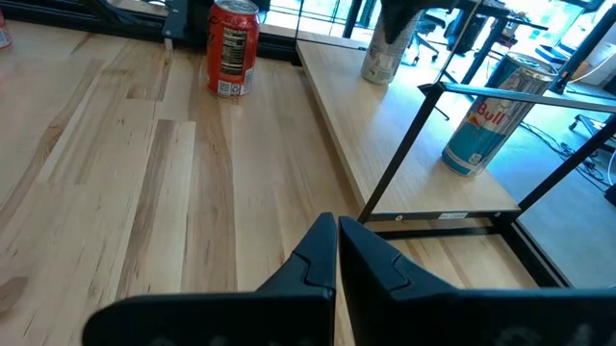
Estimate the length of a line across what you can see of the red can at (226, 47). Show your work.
True size ≈ 6.1 cm
Edges: (208, 46), (256, 49)
Size in the image = √((256 - 208)² + (49 - 46)²) = 48 px
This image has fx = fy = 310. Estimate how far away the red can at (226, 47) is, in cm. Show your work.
Depth = focal length × true size / size in the image = 310 × 6.1 / 48 = 39.4 cm
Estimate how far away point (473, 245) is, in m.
0.356
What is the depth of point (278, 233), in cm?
30.4
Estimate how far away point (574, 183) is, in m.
2.276
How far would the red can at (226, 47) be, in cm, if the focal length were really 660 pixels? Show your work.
Depth = focal length × true size / size in the image = 660 × 6.1 / 48 = 83.9 cm
